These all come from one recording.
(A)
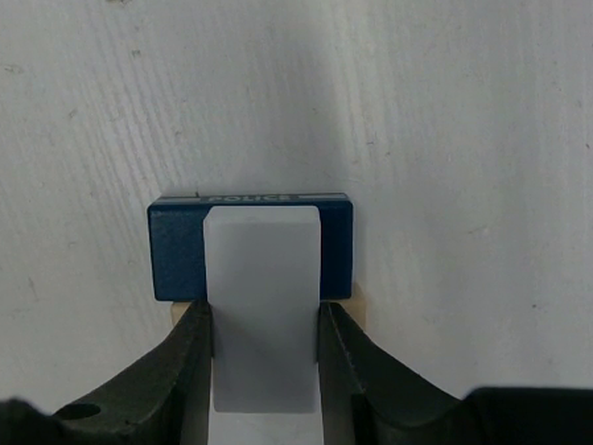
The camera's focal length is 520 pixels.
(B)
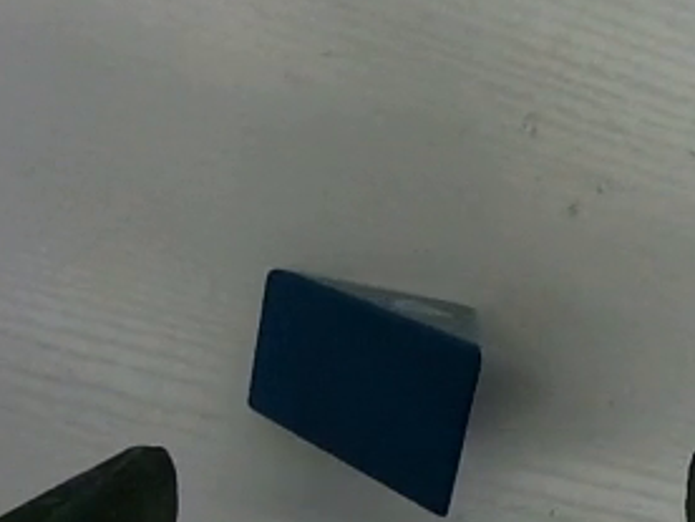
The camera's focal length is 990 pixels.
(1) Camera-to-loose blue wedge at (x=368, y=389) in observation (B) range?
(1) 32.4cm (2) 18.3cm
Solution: (2)
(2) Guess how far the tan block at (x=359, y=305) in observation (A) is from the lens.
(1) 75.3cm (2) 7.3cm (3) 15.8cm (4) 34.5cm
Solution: (3)
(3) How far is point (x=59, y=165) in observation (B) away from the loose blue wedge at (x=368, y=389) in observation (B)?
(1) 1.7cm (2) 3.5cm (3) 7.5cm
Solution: (3)
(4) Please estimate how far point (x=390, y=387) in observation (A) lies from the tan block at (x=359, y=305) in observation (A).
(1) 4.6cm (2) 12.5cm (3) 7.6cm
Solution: (3)
